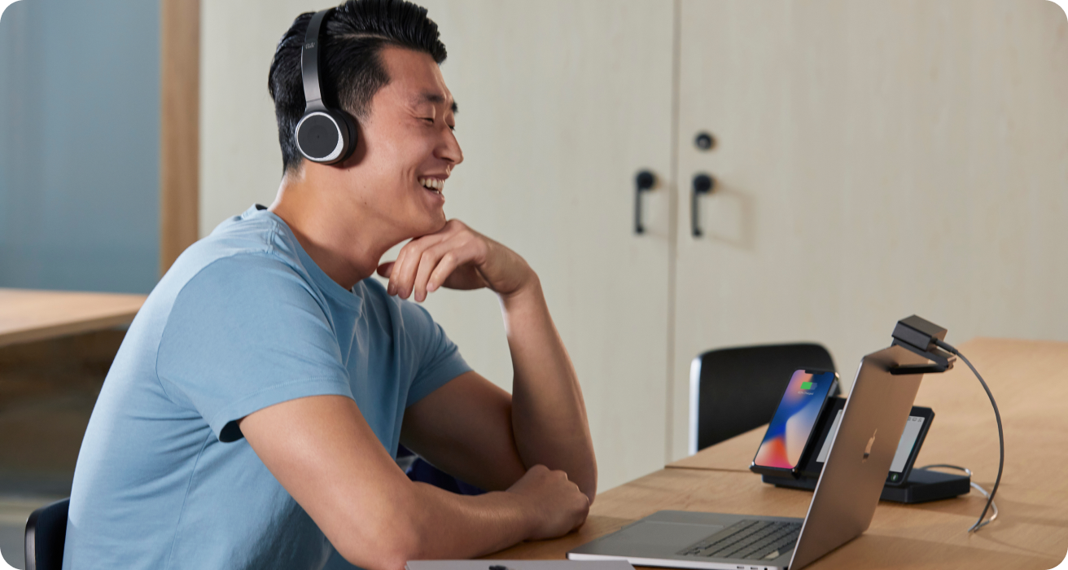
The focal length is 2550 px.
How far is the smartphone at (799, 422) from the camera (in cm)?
302.0
